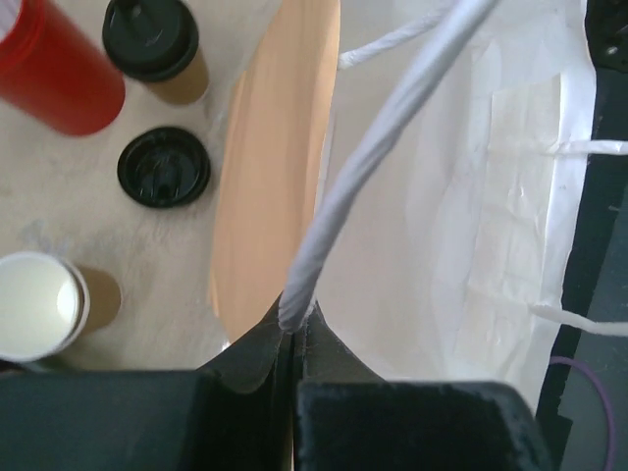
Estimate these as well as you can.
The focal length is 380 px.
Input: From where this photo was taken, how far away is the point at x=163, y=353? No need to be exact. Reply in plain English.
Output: The depth at the point at x=163, y=353 is 411 millimetres.
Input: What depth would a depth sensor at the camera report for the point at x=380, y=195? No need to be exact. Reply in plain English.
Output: Looking through the camera, the point at x=380, y=195 is about 422 millimetres away.
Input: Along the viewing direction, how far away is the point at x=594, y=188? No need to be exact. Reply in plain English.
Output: From where the picture was taken, the point at x=594, y=188 is about 429 millimetres away.
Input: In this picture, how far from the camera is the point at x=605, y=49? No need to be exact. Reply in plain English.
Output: The distance between the camera and the point at x=605, y=49 comes out to 438 millimetres.
